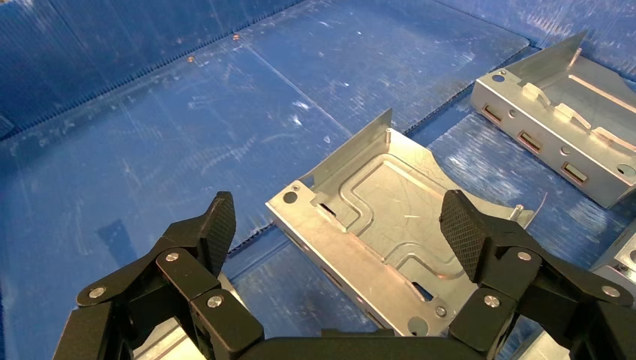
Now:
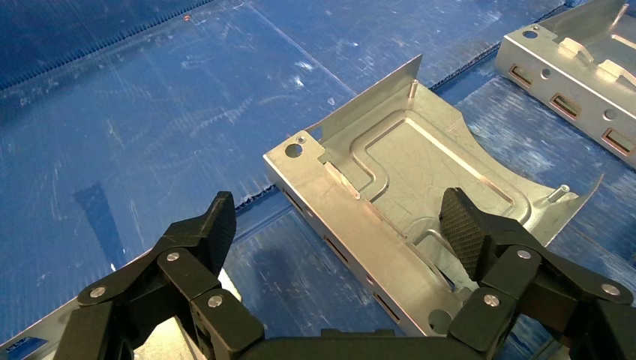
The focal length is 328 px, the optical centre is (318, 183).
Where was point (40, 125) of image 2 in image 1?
[60, 165]
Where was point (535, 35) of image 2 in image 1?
[503, 79]
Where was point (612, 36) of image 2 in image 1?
[569, 76]
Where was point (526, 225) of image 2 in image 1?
hidden
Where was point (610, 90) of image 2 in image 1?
[565, 129]
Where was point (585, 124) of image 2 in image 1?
[547, 157]
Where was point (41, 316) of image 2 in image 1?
hidden
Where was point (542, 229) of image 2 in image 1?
hidden
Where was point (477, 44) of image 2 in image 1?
[454, 84]
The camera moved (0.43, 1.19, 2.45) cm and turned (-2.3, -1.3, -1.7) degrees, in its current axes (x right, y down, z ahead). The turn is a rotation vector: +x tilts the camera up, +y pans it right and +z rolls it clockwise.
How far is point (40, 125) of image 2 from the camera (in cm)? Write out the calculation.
Same point in image 1: (60, 165)
Lens distortion: small
Corrected for the turn = (60, 165) rotated by (2.3, 1.3, 1.7) degrees = (72, 145)
Parallax in x = 72 - 40 = 32 px
Pixels from centre = 72 - 318 = -246 px
Depth = (focal length × move right - pixels from centre × move ahead) / parallax = (328 × 0.43 - (-246) × 2.45) / 32 = (141.04 - (-602.7)) / 32 = 743.74 / 32 = 23.2 cm
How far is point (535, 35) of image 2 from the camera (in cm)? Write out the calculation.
Same point in image 1: (503, 79)
Lens distortion: small
Corrected for the turn = (503, 79) rotated by (2.3, 1.3, 1.7) degrees = (519, 69)
Parallax in y = 69 - 35 = 34 px
Pixels from centre = 69 - 183 = -114 px
Depth = (focal length × move down - pixels from centre × move ahead) / parallax = (328 × 1.19 - (-114) × 2.45) / 34 = (390.32 - (-279.3)) / 34 = 669.62 / 34 = 19.7 cm
